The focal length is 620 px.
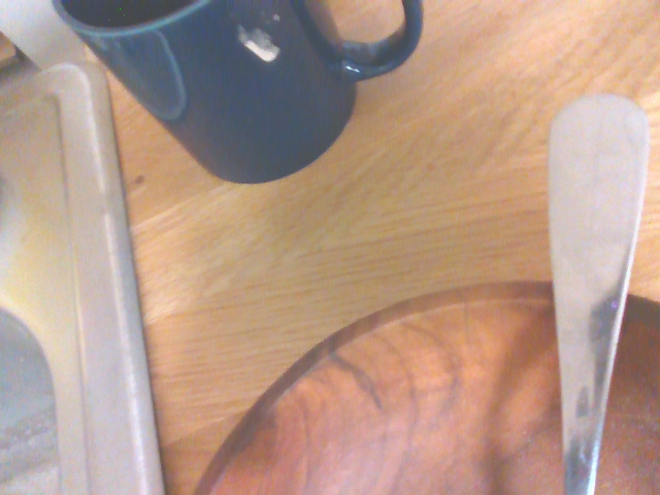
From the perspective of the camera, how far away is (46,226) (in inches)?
11.18

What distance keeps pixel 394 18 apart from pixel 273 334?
14.9 centimetres

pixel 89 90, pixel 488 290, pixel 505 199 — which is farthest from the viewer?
pixel 89 90

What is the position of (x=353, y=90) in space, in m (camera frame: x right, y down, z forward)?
(0.009, -0.063, 0.261)

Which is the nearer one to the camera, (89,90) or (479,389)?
(479,389)

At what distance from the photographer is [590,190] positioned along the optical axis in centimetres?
14.9

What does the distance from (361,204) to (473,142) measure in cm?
4.9

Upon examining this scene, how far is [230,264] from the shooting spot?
0.249m

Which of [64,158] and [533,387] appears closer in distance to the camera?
[533,387]

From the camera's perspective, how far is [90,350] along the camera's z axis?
249mm

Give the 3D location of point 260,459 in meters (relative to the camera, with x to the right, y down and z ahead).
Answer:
(-0.019, 0.059, 0.170)

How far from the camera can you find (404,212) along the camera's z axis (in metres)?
0.235

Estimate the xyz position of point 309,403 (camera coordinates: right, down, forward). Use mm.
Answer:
(-6, 45, 174)

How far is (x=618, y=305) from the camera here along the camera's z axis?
147mm

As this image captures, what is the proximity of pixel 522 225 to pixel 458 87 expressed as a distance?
2.62 inches

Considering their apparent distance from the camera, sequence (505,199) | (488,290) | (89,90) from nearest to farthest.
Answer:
(488,290) → (505,199) → (89,90)

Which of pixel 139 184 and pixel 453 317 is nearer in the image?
pixel 453 317

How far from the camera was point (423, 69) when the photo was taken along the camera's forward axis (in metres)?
0.260

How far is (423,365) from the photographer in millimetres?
178

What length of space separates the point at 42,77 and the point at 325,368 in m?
0.247

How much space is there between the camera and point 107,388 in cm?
23.9

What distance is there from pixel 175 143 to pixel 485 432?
0.183 metres

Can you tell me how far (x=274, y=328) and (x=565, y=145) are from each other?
0.124 meters
